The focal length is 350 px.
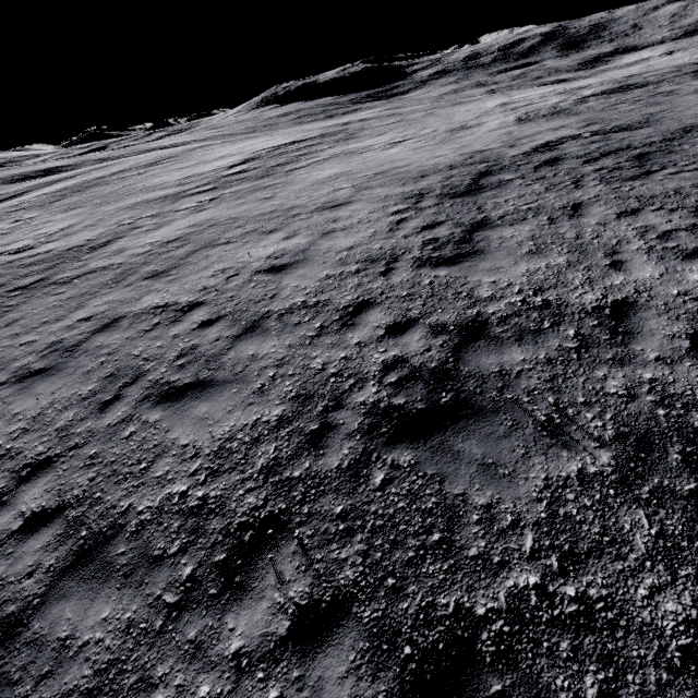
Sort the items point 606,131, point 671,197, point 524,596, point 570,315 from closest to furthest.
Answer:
point 524,596 < point 570,315 < point 671,197 < point 606,131

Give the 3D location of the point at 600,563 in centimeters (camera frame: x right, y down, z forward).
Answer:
(230, 196, 319)

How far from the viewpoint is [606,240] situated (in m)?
6.76

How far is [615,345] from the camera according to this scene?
4.80m

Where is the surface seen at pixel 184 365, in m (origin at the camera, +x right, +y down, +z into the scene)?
(-3.07, 0.32, 6.53)

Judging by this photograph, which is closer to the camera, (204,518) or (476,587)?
(476,587)

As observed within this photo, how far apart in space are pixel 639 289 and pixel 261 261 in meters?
8.06

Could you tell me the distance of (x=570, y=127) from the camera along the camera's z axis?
14172 millimetres

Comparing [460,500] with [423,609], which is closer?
[423,609]

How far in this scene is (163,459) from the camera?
5.01 meters

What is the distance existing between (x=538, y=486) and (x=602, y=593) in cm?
98

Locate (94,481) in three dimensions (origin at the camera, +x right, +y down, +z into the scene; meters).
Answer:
(-3.64, 1.90, 4.99)

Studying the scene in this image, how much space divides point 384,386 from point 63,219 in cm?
2558

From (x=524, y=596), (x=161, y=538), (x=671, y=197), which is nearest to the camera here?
(x=524, y=596)

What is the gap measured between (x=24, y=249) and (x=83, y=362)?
50.1 feet

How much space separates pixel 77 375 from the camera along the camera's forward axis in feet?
23.2

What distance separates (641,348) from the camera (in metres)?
4.68

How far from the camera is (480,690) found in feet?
9.11

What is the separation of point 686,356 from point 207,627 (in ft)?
20.9

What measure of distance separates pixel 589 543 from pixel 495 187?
9688mm

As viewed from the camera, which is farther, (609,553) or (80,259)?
(80,259)

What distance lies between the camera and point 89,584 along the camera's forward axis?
3947mm

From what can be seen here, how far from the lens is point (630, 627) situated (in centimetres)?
286
